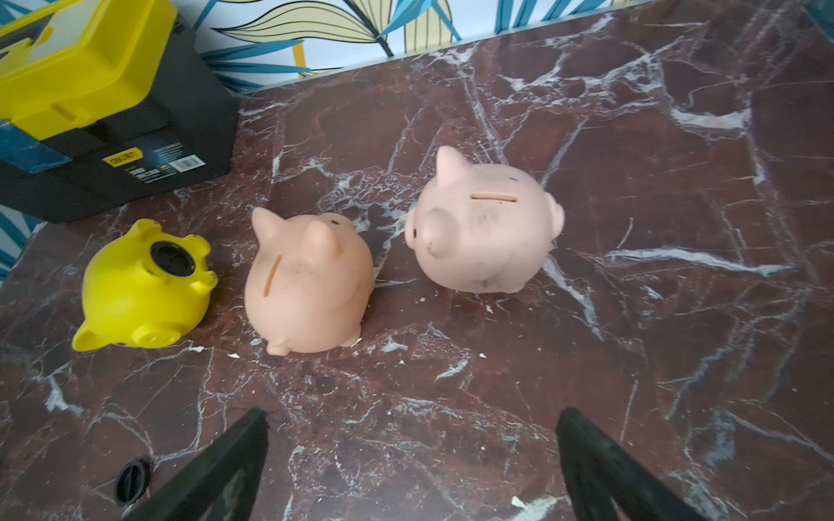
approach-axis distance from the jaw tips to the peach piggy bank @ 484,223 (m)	0.131
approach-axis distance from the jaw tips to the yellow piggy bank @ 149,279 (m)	0.171
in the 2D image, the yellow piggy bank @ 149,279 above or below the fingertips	above
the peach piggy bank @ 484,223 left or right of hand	right
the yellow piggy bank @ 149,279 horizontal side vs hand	left
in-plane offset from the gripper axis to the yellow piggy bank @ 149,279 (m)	left by 0.245 and down by 0.052
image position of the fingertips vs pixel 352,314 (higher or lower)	lower
